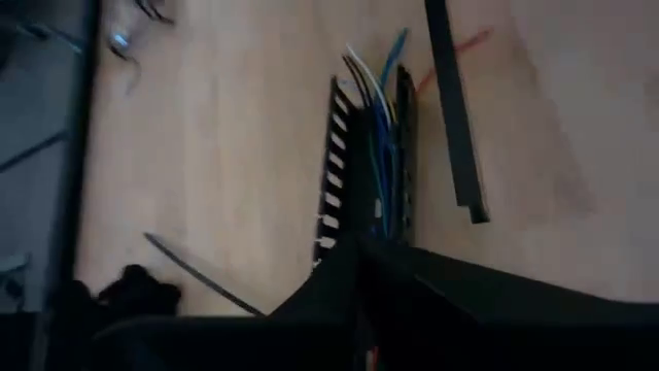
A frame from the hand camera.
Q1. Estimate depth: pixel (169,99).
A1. ~368 millimeters

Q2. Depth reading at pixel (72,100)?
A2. ~429 millimeters

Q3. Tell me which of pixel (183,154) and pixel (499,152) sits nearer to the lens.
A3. Pixel (499,152)

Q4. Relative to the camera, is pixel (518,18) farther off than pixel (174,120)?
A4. No

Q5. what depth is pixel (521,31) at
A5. ~221 millimeters

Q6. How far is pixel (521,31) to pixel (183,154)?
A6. ~307 millimeters

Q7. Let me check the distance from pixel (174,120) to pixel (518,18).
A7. ~325 millimeters

